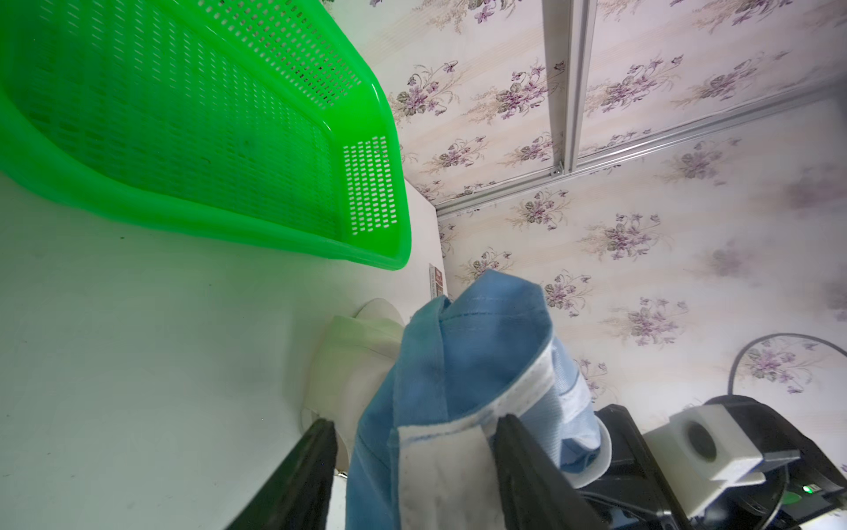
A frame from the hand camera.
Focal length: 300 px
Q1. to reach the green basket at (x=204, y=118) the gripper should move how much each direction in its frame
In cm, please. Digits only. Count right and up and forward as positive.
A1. [-19.7, +7.4, +23.8]

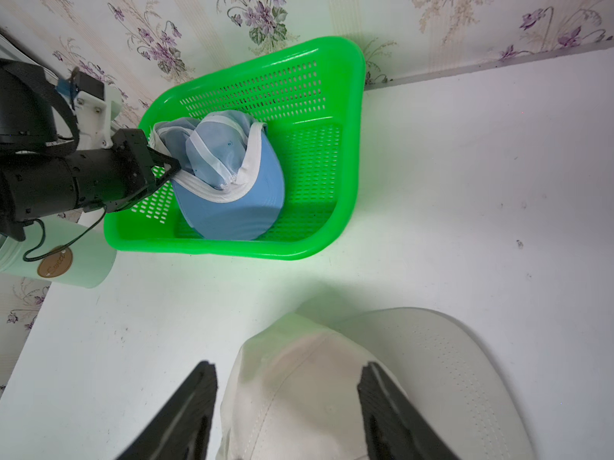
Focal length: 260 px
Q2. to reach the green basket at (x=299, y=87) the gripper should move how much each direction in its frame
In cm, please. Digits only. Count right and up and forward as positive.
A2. [+2.0, +9.1, +35.0]

